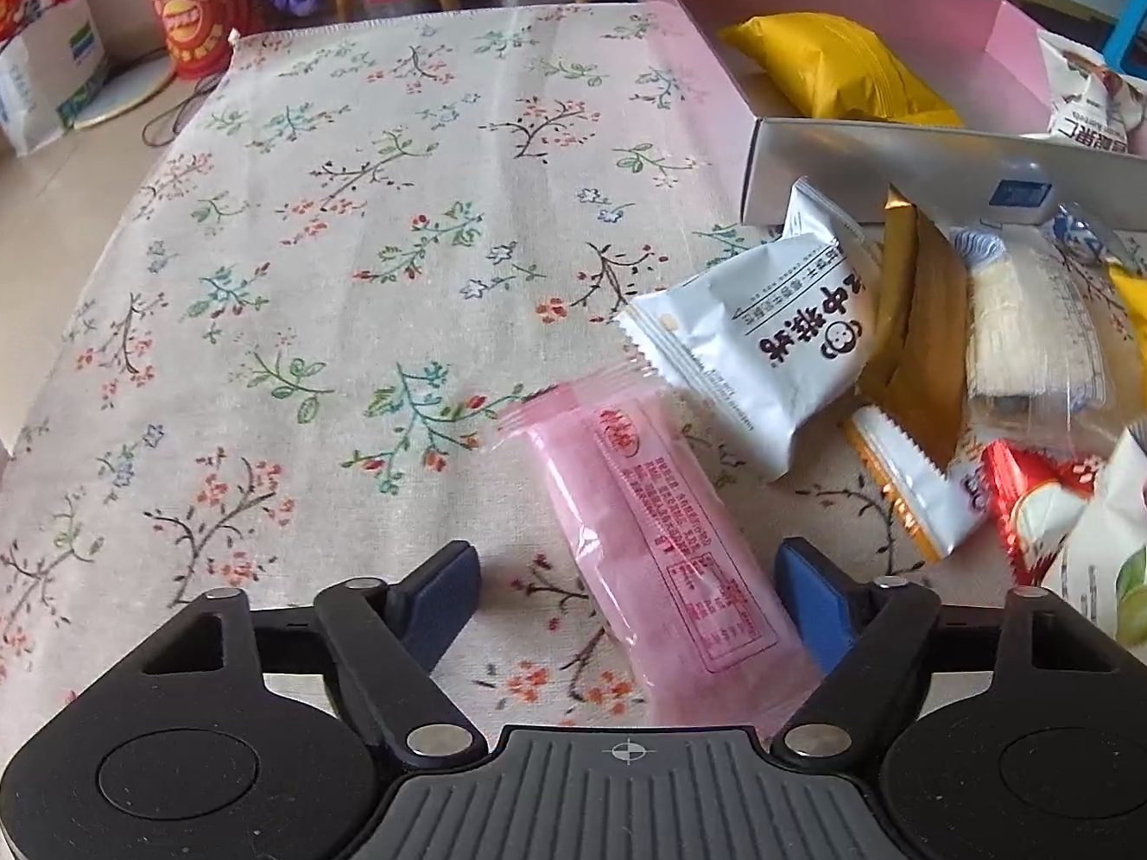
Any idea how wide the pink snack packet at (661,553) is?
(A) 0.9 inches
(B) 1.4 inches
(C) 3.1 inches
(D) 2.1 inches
(B)
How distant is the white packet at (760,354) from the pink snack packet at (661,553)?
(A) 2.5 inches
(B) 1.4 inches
(A)
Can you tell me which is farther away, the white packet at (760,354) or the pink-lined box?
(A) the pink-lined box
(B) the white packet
(A)
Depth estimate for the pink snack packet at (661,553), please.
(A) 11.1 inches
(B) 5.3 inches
(B)
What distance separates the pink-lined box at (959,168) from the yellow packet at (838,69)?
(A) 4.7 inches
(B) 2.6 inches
(B)
